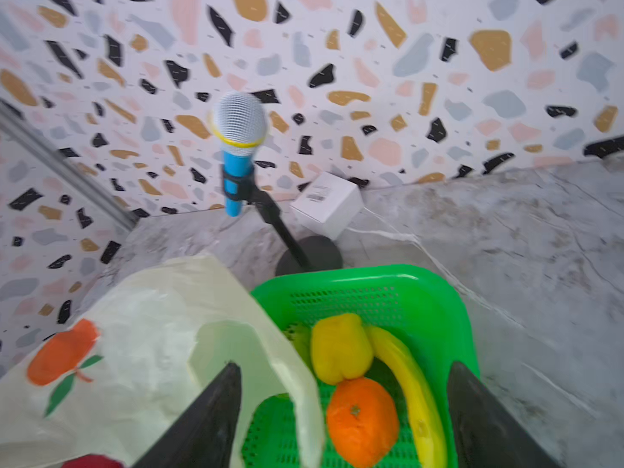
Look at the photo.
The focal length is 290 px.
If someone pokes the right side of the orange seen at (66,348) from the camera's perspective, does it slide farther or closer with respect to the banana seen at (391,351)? Farther
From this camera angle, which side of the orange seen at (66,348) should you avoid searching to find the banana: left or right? Left
